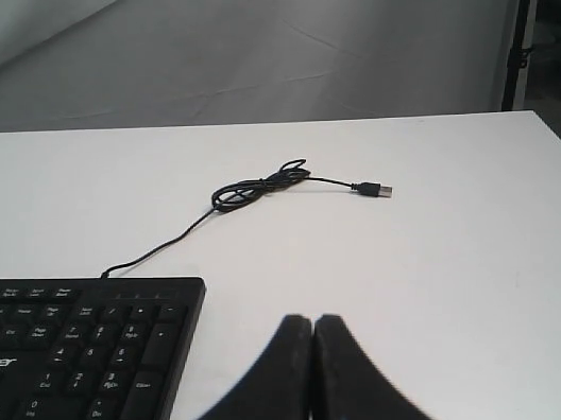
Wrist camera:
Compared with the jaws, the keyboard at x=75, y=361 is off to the left.
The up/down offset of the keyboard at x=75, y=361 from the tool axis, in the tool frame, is 11.4 centimetres down.
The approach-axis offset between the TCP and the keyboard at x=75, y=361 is 17.8 centimetres.
